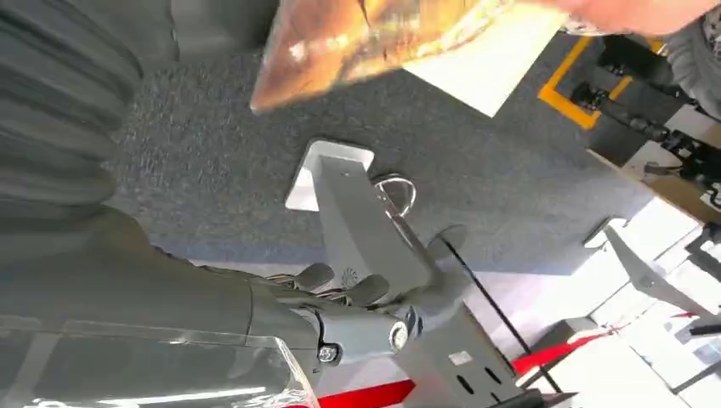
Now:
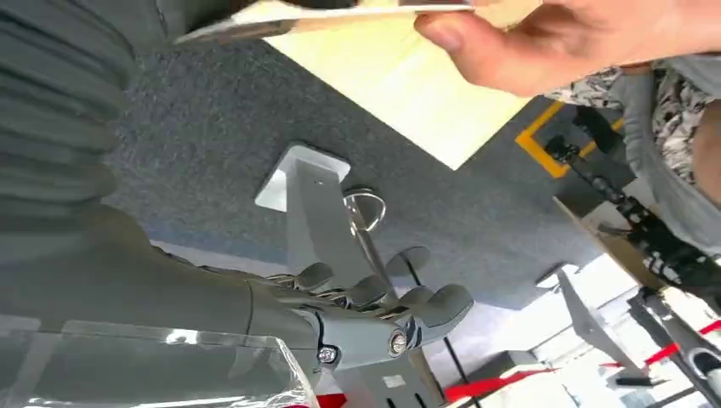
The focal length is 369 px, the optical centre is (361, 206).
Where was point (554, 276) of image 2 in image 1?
[602, 233]
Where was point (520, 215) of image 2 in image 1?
[555, 175]
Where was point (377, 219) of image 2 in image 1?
[408, 203]
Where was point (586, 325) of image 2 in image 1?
[645, 279]
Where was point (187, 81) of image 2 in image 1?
[199, 95]
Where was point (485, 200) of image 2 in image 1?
[516, 165]
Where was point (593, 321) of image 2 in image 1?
[652, 273]
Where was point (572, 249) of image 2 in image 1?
[616, 202]
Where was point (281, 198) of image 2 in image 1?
[310, 197]
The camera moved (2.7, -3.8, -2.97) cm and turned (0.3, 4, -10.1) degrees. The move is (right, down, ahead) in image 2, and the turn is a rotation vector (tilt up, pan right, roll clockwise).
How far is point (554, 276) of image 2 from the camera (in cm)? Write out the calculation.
Match in image 1: (602, 233)
Lens distortion: small
Without the rotation = (602, 233) rotated by (-0.3, -4, 10.1) degrees = (559, 272)
Disparity in x = 559 - 554 = 5 px, too small to triangulate
Depth ≈ 319.1 cm
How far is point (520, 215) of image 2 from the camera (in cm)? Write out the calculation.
Match in image 1: (555, 175)
Lens distortion: small
Without the rotation = (555, 175) rotated by (-0.3, -4, 10.1) degrees = (525, 209)
Disparity in y = 209 - 215 = -6 px, too small to triangulate
Depth ≈ 227.9 cm
